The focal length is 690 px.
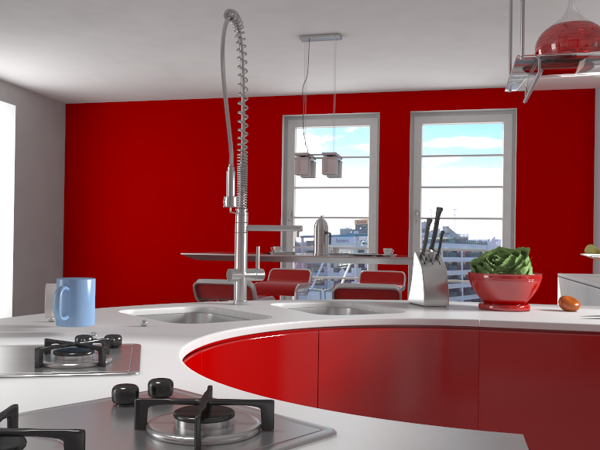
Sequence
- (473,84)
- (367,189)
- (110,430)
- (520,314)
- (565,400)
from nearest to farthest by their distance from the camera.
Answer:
(110,430), (565,400), (520,314), (473,84), (367,189)

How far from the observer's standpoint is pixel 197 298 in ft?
13.8

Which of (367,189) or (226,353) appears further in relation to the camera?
(367,189)

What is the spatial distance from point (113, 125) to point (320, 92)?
234 cm

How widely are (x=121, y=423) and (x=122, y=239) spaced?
694cm

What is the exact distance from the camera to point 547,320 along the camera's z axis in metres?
1.91

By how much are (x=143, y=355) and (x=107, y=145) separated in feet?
21.9

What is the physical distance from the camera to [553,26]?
2.11m

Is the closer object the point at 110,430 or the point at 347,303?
the point at 110,430

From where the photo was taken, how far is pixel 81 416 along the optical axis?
0.76 m

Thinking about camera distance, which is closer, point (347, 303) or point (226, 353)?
point (226, 353)

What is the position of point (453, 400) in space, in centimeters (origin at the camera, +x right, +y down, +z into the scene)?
(42, 49, 190)

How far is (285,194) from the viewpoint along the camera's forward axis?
7.21 m

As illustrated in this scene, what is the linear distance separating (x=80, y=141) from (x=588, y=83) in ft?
20.7

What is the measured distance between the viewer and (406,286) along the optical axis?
6783mm

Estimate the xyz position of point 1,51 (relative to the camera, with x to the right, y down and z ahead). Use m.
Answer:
(-2.42, -1.41, 5.55)

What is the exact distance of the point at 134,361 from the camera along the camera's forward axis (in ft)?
3.65

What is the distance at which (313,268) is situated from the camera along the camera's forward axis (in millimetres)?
7117

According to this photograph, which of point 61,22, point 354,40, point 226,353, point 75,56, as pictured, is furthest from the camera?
point 75,56

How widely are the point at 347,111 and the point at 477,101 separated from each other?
49.8 inches

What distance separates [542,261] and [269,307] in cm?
497

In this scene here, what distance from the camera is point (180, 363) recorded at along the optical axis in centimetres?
113

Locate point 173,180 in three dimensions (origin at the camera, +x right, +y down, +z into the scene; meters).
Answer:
(-1.35, -0.47, 7.35)
